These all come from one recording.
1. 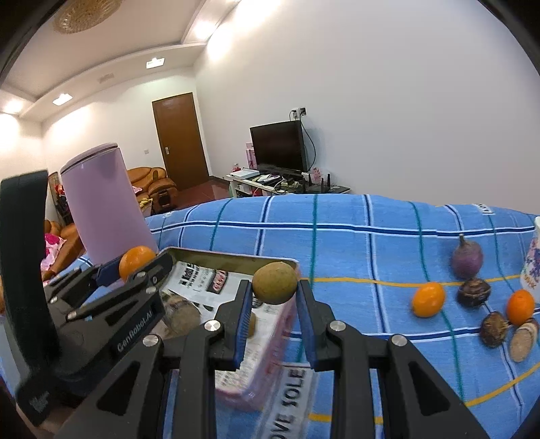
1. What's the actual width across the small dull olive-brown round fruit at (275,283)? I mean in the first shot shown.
Approx. 1 inch
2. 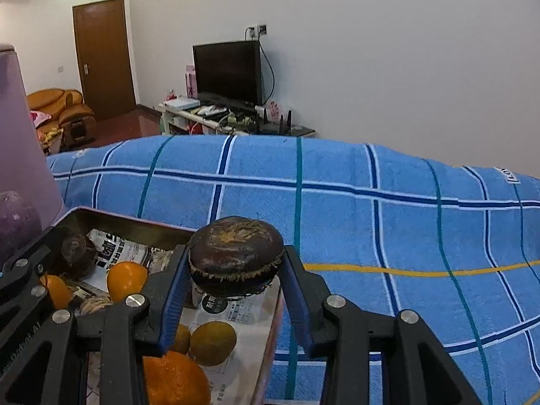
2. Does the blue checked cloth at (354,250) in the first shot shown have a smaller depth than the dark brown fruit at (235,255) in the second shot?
No
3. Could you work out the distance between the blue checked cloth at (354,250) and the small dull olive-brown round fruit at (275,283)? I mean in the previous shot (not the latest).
Approx. 7 inches
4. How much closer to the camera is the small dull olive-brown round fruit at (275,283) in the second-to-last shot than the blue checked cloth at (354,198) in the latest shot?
5 inches
